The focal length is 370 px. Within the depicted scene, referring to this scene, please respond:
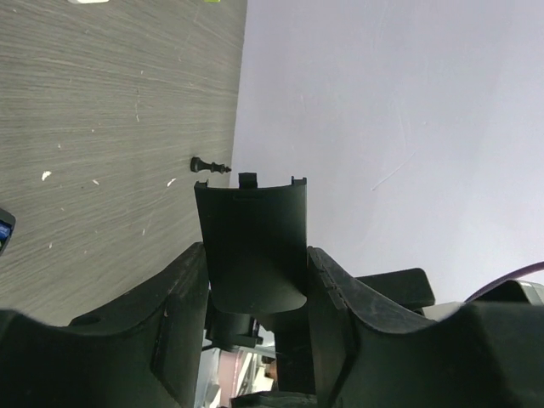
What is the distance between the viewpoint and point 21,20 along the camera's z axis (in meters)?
0.250

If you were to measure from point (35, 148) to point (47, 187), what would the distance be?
35mm

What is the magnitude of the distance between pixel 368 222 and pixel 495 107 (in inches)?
12.91

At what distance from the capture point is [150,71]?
1.394ft

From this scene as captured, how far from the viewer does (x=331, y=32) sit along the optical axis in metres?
0.728

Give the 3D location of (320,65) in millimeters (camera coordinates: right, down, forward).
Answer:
(97, -282, 746)

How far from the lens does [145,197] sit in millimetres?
460

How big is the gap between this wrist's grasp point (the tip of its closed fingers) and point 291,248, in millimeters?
22

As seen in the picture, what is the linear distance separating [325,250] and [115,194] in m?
0.539

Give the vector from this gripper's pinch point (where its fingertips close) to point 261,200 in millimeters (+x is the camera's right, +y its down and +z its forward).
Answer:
(4, -20, -27)

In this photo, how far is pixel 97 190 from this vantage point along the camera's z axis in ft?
1.190

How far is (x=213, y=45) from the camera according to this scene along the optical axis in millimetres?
593

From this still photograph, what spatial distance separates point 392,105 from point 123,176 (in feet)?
1.814

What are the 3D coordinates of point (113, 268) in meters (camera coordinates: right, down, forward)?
(-0.182, 0.073, 0.414)

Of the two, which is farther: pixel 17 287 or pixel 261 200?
pixel 17 287

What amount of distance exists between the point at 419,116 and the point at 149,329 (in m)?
0.764

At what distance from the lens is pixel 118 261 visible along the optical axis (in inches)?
16.61

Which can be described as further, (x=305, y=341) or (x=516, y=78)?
(x=516, y=78)

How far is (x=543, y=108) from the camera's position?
69.6 cm

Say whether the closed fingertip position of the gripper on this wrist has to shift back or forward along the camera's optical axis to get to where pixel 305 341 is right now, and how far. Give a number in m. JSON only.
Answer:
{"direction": "forward", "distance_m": 0.078}

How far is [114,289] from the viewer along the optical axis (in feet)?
1.381

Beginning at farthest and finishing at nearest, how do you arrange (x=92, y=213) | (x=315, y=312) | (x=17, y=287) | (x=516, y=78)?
1. (x=516, y=78)
2. (x=92, y=213)
3. (x=17, y=287)
4. (x=315, y=312)

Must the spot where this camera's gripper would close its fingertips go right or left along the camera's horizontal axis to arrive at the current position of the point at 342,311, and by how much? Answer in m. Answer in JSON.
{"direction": "right", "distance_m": 0.023}

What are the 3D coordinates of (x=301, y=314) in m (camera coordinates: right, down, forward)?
(0.017, 0.064, 0.211)

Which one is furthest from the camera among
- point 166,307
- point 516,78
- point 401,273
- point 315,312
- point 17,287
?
point 516,78

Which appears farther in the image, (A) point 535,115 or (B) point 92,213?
(A) point 535,115

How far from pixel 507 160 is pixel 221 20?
1.970 ft
